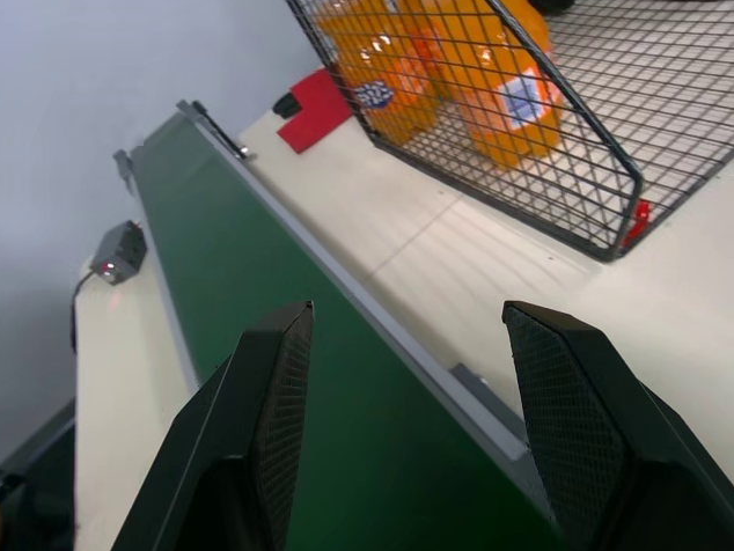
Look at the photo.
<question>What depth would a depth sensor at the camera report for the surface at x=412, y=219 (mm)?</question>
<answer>Depth: 352mm.</answer>
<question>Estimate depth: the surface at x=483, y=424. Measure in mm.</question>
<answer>Roughly 132mm from the viewpoint.</answer>
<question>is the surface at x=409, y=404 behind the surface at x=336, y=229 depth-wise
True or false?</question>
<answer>false</answer>
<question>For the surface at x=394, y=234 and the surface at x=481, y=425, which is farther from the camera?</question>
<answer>The surface at x=394, y=234 is the farther one.</answer>
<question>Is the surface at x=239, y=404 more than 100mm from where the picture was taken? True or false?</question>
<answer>false</answer>
